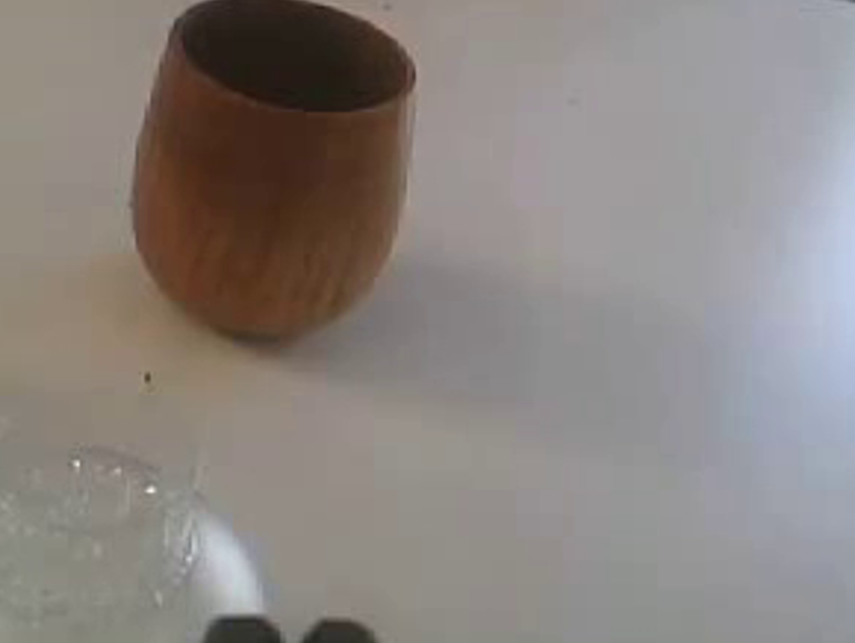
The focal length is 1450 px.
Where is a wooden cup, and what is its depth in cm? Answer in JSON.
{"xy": [275, 131], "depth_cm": 36.5}
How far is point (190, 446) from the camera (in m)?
0.38
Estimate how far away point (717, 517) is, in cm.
39.4
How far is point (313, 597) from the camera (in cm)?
34.5
